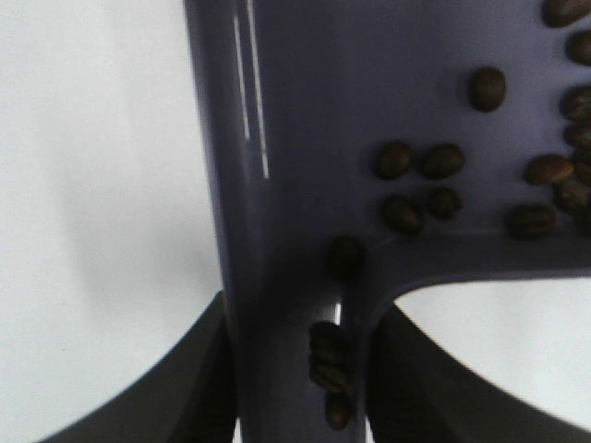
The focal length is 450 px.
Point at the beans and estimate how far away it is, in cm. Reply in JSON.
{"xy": [425, 166], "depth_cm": 11.9}
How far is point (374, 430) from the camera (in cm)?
10.4
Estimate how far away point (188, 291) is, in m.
0.166
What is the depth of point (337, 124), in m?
0.119
